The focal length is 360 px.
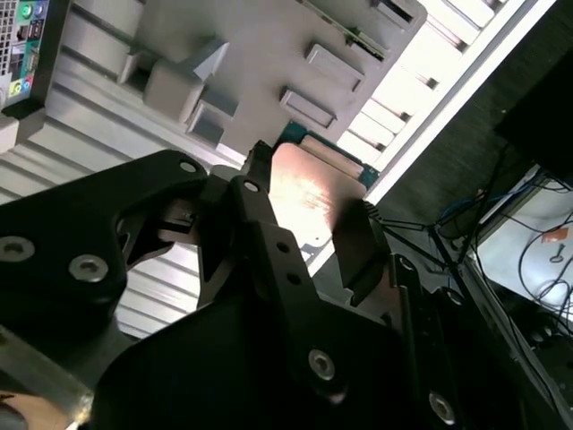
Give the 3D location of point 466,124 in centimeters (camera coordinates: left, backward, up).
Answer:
(-63.3, -122.7, 31.0)

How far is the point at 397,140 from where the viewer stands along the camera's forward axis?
38.0 centimetres

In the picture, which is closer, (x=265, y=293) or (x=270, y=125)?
(x=265, y=293)

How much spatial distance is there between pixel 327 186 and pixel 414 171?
1.288m

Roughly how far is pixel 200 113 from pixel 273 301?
0.285 m

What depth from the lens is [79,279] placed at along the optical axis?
0.201 feet

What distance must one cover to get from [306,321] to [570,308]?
195.8 centimetres

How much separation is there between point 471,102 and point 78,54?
3.940 feet

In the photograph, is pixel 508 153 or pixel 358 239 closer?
pixel 358 239

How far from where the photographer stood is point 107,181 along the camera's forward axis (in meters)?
0.085

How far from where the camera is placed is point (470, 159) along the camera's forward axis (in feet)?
4.284

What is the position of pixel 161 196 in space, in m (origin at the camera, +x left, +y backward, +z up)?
(0.032, -0.092, 0.004)

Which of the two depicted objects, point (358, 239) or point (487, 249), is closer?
point (358, 239)

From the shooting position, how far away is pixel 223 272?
0.312ft

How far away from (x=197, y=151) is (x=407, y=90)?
22.9cm

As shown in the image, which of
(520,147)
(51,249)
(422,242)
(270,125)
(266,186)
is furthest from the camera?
(422,242)

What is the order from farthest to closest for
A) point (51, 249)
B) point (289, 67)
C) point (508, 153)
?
1. point (508, 153)
2. point (289, 67)
3. point (51, 249)

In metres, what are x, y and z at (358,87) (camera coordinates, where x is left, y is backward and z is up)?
(-0.069, -0.331, 0.118)

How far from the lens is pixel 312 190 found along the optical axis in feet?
0.484

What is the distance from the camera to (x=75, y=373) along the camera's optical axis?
57 millimetres

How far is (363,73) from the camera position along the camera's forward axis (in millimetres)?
334

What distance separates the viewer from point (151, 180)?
0.303ft
